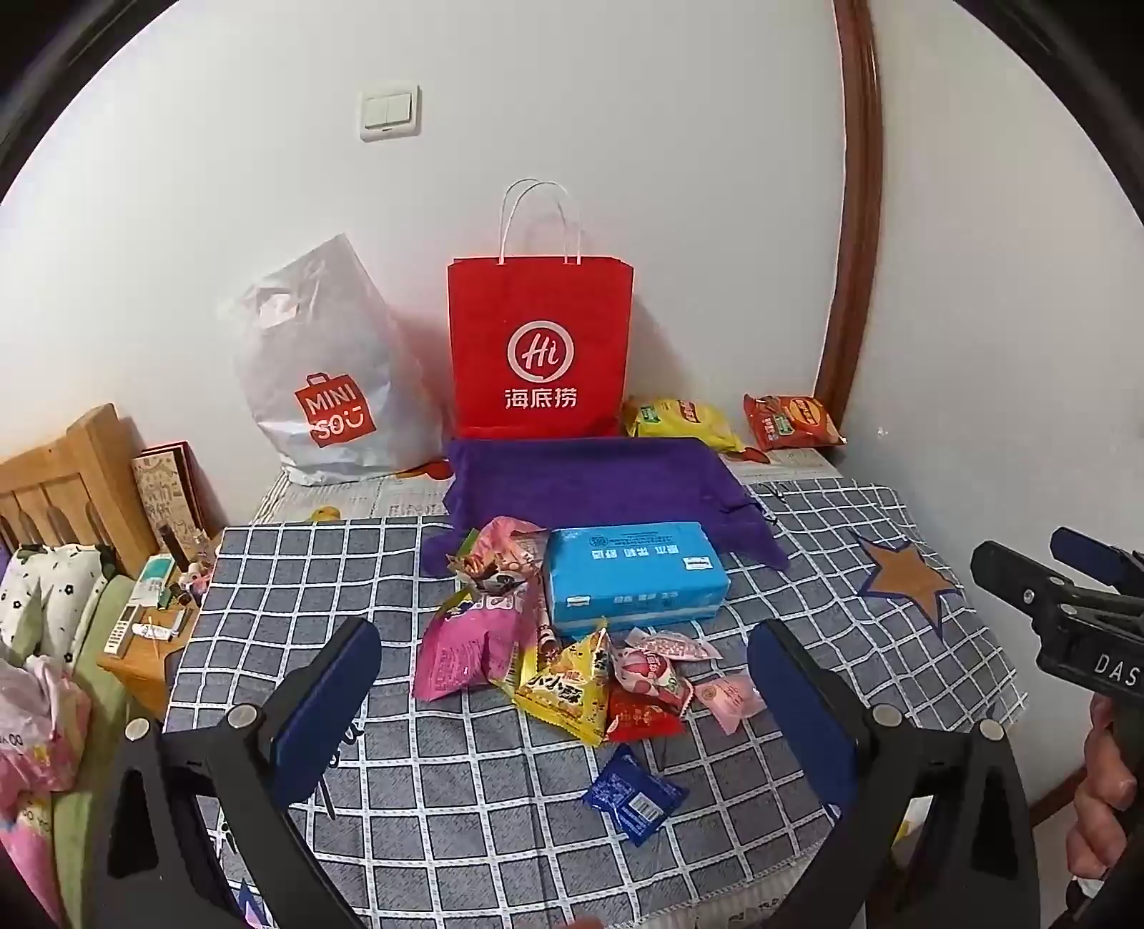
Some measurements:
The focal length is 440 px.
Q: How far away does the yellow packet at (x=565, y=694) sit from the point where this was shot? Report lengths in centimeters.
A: 28.5 centimeters.
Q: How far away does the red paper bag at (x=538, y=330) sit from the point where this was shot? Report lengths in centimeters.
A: 52.5 centimeters.
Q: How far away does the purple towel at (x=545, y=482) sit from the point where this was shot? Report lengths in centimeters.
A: 56.4 centimeters.
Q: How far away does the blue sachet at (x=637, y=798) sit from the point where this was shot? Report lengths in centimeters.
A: 23.9 centimeters.
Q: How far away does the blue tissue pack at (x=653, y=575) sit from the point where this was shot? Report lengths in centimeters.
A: 36.0 centimeters.
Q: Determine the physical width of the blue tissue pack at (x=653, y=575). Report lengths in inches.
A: Maybe 3.6 inches.
